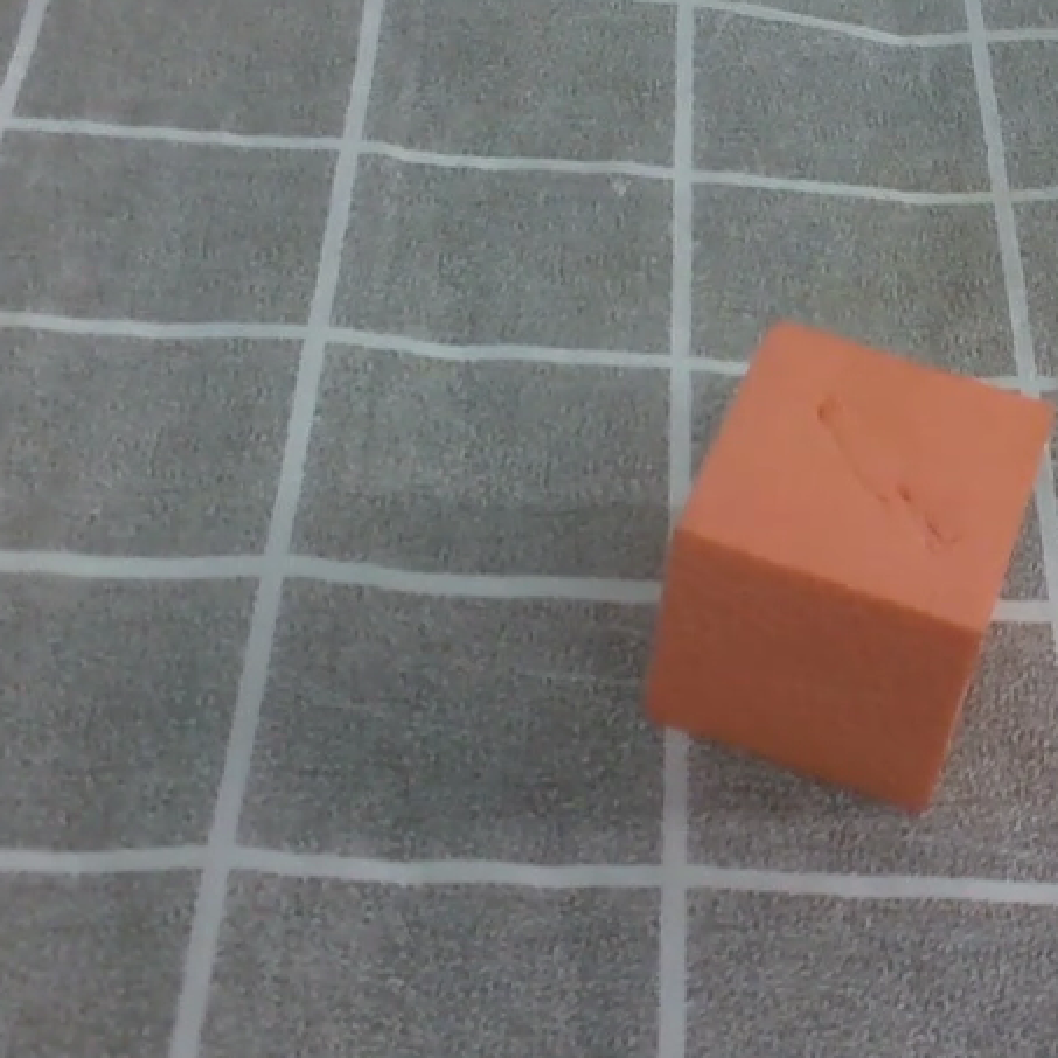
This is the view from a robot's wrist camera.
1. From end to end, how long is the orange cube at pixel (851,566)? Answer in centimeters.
4.9
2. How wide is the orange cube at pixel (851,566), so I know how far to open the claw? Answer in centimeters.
3.4
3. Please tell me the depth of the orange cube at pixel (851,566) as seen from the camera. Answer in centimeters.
22.2
